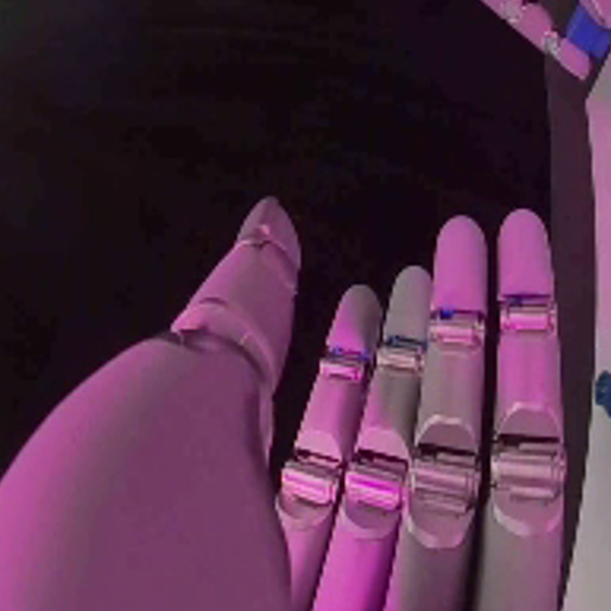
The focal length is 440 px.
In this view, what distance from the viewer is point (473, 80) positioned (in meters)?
0.663

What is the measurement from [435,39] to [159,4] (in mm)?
593

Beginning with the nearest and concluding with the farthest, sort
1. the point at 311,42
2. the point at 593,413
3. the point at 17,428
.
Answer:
1. the point at 593,413
2. the point at 17,428
3. the point at 311,42

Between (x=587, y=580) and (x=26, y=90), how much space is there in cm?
120.2

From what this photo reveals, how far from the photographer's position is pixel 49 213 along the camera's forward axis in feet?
2.321

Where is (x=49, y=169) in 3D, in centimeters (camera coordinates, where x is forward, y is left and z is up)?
(74.9, 49.7, 23.4)

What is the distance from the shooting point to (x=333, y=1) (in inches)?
30.35

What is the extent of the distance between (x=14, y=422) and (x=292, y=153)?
0.559 m

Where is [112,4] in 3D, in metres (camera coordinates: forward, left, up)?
(0.915, 0.444, 0.615)

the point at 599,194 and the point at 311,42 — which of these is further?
the point at 311,42

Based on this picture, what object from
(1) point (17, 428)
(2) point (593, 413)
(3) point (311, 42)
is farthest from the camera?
(3) point (311, 42)

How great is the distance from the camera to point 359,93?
2.237 ft

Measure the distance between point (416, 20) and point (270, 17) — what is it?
0.270m

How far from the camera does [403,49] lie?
70.4 cm

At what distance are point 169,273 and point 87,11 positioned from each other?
0.745m

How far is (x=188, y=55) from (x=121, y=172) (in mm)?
239

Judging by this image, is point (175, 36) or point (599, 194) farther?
point (175, 36)

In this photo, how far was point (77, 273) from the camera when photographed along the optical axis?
25.45 inches

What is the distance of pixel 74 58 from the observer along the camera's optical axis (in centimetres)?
86.8

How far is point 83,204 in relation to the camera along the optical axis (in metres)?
0.697

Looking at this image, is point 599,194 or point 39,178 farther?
point 39,178

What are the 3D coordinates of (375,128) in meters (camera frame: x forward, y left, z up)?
(0.653, -0.110, 0.218)

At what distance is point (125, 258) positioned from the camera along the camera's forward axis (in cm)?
64.0
